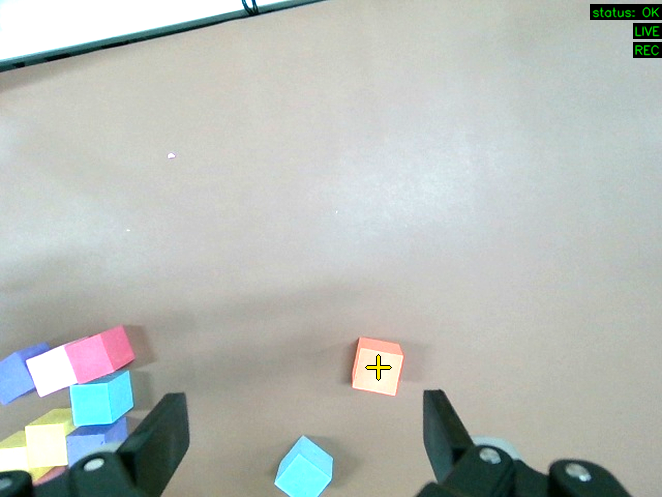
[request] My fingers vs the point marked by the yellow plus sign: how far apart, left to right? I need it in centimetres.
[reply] Just about 7.7 cm to the right.
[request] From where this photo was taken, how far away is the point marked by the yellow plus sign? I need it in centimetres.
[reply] 56.3 cm.
